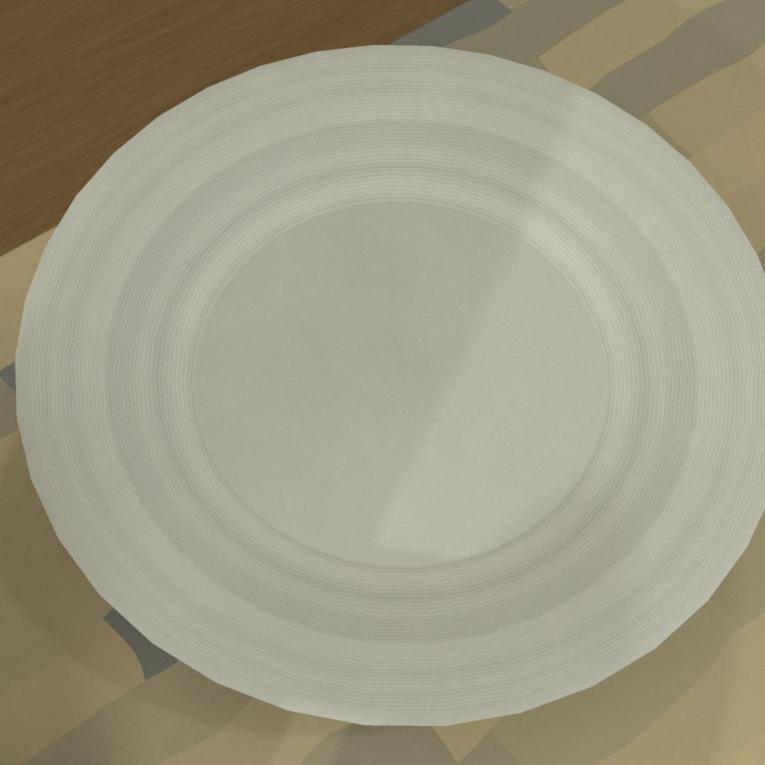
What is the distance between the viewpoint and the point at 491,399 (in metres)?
0.284

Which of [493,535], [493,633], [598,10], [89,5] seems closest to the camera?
[493,633]

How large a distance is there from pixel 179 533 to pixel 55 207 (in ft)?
4.180

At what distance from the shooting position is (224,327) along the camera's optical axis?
292 millimetres

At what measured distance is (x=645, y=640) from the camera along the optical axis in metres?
0.239

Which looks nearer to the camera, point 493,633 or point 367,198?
point 493,633

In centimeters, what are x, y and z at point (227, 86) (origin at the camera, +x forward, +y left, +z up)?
(30.6, 4.2, 8.0)

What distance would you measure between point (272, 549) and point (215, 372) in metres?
0.050

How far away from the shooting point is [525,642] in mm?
244

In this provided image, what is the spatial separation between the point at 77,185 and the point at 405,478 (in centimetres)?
128.7

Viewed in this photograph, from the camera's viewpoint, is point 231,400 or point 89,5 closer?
point 231,400

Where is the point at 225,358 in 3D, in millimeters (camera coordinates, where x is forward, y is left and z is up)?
(288, 40, 6)

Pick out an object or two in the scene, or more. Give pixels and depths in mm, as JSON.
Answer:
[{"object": "plate", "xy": [398, 385], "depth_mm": 285}]

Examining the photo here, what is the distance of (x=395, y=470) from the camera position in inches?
10.82

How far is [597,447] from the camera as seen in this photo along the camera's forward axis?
0.913 ft

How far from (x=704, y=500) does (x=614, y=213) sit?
0.084 meters

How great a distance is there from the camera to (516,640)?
0.245 m

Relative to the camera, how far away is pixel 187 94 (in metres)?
1.538
